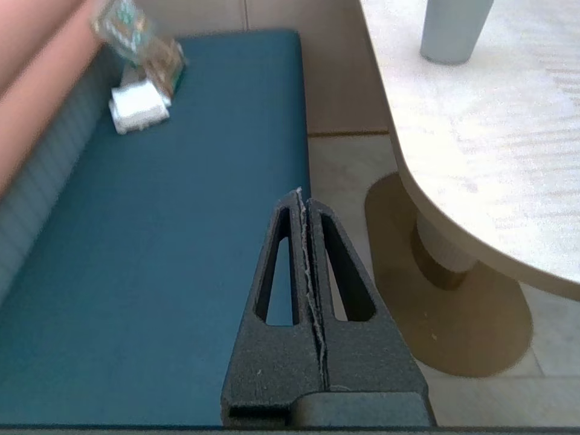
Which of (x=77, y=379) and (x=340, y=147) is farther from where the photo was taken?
(x=340, y=147)

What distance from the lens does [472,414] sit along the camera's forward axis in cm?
89.6

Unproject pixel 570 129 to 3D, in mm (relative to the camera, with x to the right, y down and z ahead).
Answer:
(264, -83, 387)

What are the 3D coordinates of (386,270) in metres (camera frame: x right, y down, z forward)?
(0.272, 0.150, 1.139)

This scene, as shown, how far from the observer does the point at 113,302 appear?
62.0 centimetres

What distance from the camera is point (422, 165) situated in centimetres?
35.8

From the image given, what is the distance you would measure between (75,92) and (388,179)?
993 millimetres

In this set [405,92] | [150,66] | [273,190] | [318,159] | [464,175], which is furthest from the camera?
[318,159]

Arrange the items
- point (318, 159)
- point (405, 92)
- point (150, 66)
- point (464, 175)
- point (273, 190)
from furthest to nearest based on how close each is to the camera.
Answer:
point (318, 159) > point (150, 66) > point (273, 190) > point (405, 92) > point (464, 175)

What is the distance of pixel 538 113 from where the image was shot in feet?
1.328

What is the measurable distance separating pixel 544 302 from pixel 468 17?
0.900m

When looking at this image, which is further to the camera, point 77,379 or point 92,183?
point 92,183

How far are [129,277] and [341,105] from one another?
114.5cm

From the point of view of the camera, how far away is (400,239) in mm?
1208

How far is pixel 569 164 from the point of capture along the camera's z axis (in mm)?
357

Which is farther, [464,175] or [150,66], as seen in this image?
[150,66]

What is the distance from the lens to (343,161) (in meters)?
1.506

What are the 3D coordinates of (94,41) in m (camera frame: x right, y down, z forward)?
(-0.456, -0.409, 0.886)

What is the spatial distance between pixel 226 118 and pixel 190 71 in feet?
0.881

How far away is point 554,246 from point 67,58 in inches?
35.65

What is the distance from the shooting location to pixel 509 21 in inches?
21.23

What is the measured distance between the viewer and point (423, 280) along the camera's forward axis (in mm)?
1110

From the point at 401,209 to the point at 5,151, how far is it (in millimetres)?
1064
